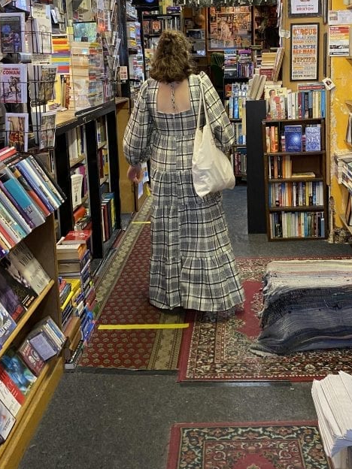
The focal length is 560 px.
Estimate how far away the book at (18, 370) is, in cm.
248.6
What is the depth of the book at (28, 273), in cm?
268.9
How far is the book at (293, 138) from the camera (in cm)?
502.3
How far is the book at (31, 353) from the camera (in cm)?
258.2
